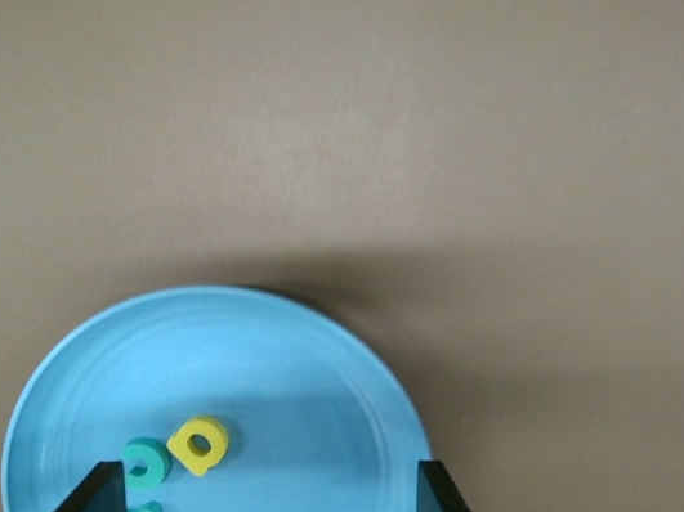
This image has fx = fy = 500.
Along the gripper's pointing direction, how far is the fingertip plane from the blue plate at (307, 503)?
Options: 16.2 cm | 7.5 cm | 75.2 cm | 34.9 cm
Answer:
7.5 cm
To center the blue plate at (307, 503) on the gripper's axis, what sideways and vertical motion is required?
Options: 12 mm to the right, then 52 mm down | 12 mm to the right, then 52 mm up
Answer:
12 mm to the right, then 52 mm down
